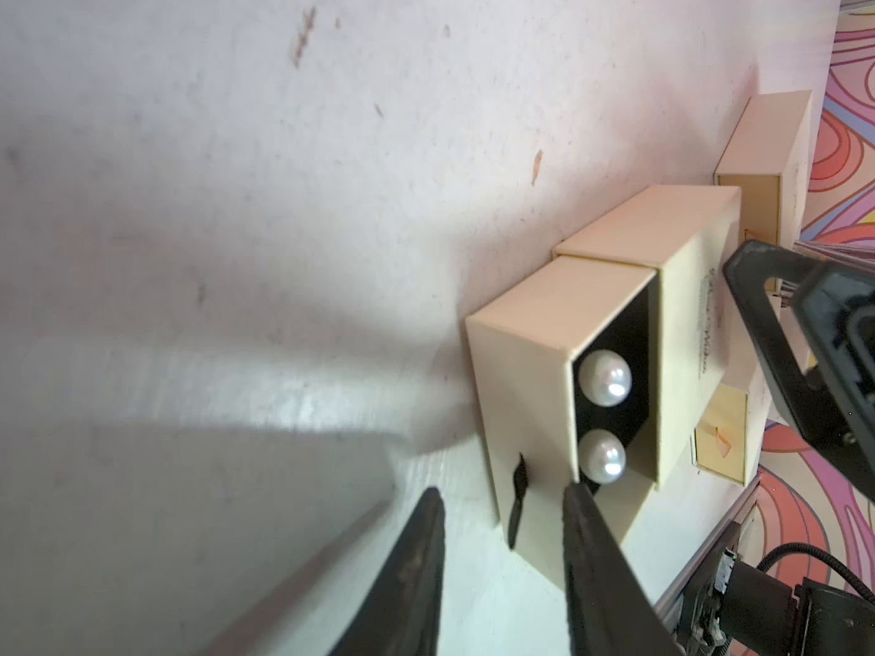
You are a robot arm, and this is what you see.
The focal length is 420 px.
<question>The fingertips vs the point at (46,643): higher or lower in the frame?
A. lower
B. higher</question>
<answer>B</answer>
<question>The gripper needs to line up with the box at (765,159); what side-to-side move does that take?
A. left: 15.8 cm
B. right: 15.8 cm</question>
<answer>B</answer>
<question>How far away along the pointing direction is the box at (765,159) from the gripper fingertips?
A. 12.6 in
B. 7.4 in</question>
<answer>B</answer>
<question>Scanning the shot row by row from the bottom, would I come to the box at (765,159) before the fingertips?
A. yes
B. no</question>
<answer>B</answer>
